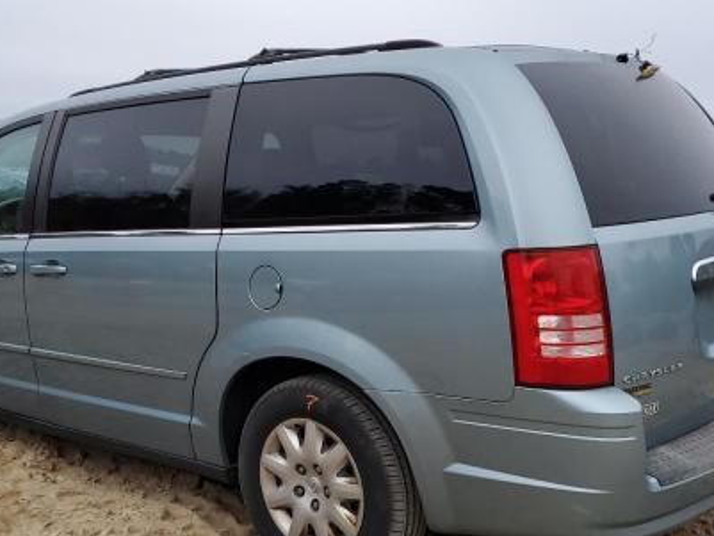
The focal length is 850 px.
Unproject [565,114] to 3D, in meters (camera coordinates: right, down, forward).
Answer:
(0.62, -0.46, 2.65)

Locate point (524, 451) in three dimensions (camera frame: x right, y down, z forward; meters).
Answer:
(0.47, 0.52, 2.43)

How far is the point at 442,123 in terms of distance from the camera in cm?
264

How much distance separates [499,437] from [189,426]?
1.26m

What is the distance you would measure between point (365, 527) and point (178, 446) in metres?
0.91

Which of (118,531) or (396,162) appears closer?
(396,162)

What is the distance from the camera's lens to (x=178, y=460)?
327 cm

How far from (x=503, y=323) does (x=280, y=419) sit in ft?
2.88

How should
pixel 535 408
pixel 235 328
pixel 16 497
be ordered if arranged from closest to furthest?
pixel 535 408 < pixel 235 328 < pixel 16 497

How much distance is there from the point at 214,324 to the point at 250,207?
44cm

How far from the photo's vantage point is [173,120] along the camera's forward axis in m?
3.34

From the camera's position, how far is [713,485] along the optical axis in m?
2.61

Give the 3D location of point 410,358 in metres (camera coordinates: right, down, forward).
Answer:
(0.16, 0.27, 2.55)

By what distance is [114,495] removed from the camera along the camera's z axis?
3.60 meters

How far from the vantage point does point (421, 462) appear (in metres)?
2.57

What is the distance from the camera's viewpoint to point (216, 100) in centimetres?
320

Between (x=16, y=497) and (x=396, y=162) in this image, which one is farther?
(x=16, y=497)

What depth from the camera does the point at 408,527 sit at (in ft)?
8.71

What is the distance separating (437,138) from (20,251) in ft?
6.91

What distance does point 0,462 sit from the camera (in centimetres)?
397

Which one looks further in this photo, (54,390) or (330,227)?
(54,390)

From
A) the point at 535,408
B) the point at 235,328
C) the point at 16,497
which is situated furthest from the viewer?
the point at 16,497

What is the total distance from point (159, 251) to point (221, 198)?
0.34 meters
